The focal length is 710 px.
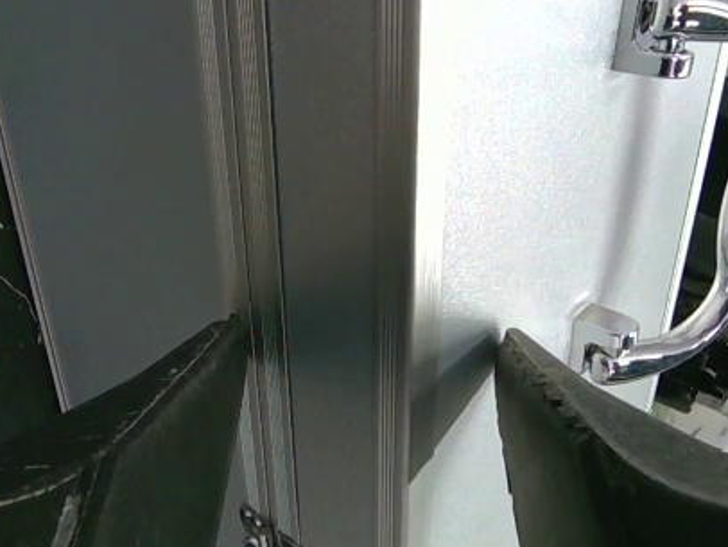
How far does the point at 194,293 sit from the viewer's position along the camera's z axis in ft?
0.500

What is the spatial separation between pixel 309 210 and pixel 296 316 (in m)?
0.023

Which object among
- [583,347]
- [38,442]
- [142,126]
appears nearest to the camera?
[38,442]

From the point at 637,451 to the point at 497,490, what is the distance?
0.091 meters

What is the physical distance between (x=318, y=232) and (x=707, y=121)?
138 millimetres

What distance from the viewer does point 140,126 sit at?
14.4 centimetres

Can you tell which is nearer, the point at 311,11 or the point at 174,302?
the point at 311,11

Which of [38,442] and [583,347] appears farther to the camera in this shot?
[583,347]

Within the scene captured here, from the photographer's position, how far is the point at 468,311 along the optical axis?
0.128 m

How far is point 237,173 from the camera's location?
0.127m

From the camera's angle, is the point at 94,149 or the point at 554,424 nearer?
the point at 554,424

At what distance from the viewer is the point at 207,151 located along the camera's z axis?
131mm

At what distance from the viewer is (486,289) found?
13.0cm

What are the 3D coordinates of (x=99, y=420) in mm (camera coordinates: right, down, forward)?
(-34, 19, 92)

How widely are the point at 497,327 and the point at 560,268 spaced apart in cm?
2.5

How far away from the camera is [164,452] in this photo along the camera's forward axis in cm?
9.6

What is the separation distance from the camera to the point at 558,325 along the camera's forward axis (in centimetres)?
16.4

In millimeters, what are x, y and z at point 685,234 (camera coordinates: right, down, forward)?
(102, -13, 220)

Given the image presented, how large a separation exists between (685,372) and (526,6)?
0.468m

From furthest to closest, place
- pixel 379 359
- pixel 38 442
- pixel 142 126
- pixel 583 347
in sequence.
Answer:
pixel 583 347 → pixel 142 126 → pixel 379 359 → pixel 38 442

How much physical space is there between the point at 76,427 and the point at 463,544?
0.101 metres

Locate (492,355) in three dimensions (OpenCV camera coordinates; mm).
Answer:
(26, 17, 142)

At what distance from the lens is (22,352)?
0.784ft
